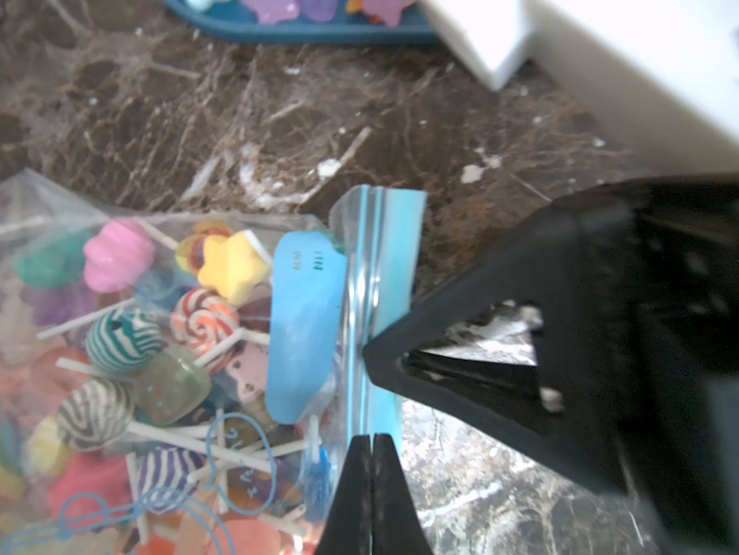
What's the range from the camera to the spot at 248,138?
12.2 cm
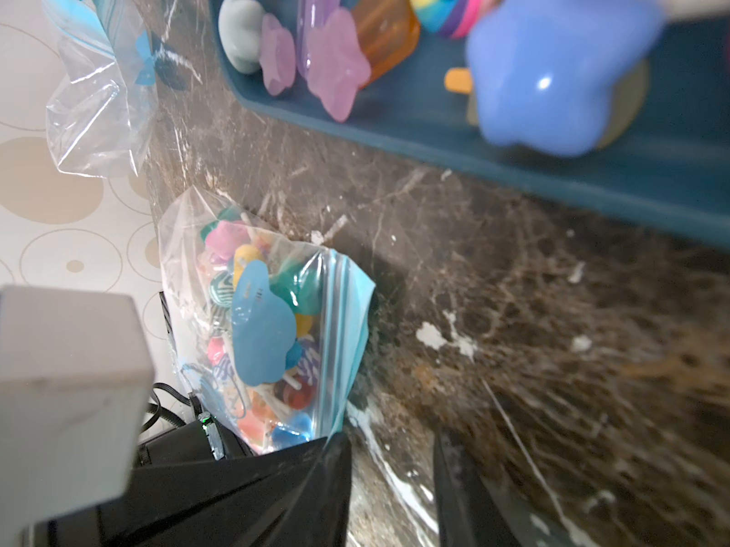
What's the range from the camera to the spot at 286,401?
15.3 cm
